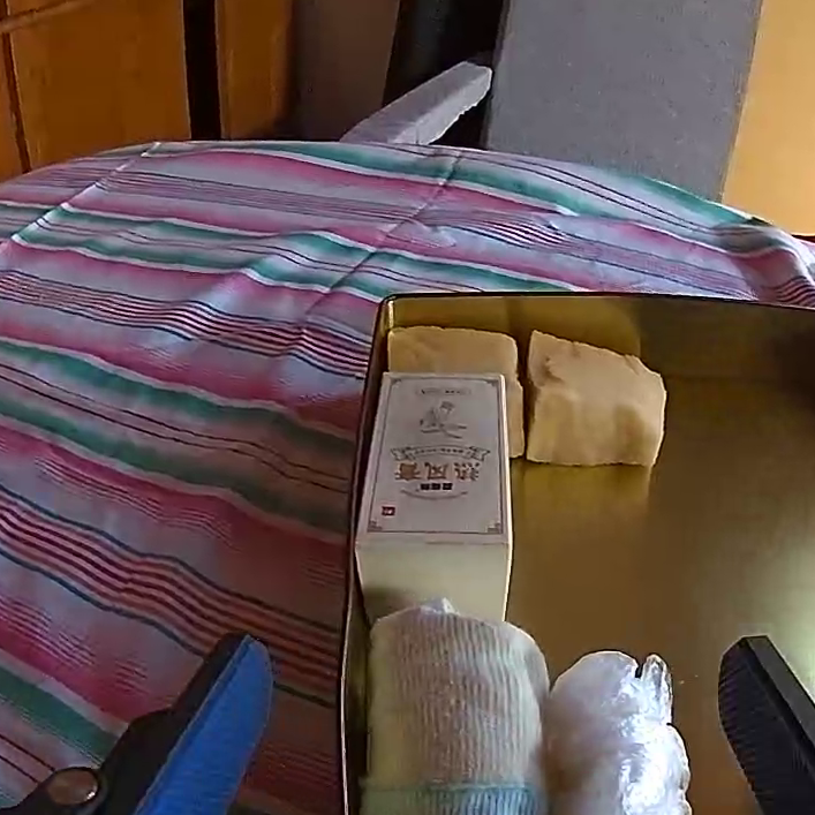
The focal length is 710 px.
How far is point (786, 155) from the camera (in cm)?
92.3
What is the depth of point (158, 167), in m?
0.590
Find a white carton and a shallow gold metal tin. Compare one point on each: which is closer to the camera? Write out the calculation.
White carton: pixel (436, 489), depth ~ 24.7 cm
Shallow gold metal tin: pixel (814, 505), depth ~ 32.8 cm
Compare the depths: 24.7 < 32.8
Answer: white carton
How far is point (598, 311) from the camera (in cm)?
36.2
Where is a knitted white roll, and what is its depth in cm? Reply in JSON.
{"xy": [454, 687], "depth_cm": 19.8}
